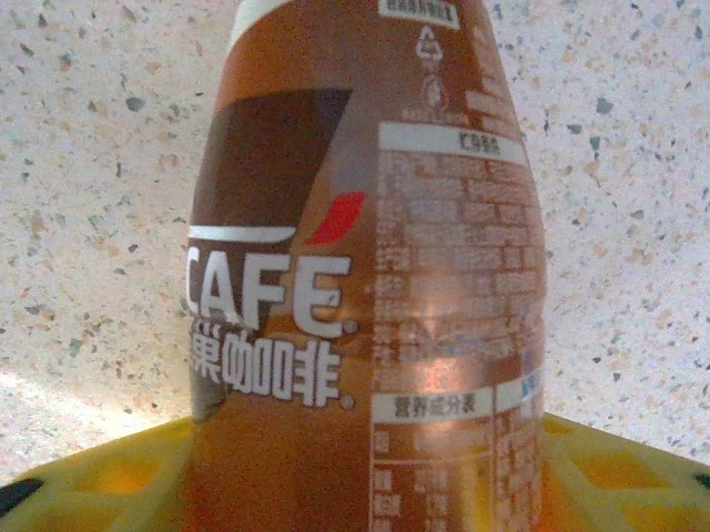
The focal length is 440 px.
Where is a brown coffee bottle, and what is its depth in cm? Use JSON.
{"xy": [366, 278], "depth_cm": 5.4}
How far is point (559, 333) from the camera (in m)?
0.116
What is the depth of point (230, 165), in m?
0.062
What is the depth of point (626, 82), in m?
0.106
